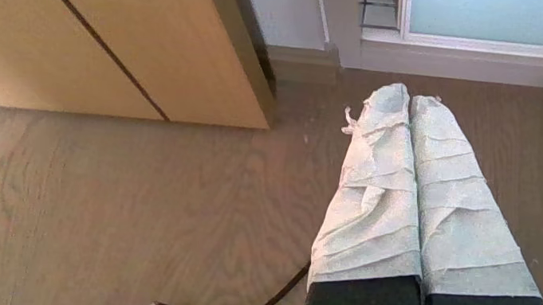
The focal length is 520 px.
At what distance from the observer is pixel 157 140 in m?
0.805

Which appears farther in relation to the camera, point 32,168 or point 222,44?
point 32,168

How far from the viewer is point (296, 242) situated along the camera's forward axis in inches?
27.48

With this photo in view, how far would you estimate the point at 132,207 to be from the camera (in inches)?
30.03

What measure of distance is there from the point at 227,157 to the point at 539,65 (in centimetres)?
46.4

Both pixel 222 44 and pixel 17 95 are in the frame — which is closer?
pixel 222 44

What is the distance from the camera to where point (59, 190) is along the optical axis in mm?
794

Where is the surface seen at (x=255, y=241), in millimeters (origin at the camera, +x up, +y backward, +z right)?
(-118, -710, -18)

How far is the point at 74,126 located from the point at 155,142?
0.436 feet

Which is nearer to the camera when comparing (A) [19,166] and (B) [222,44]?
(B) [222,44]

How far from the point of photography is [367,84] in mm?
776

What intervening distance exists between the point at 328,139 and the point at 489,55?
0.259 metres

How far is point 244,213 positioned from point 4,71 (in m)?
0.364

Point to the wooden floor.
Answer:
[43, 209]

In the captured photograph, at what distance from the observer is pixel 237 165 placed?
0.764m

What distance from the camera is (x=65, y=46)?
2.114 ft

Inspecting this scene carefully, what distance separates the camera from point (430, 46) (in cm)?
69.6

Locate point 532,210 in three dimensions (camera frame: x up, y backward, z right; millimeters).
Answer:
(-79, -648, 346)
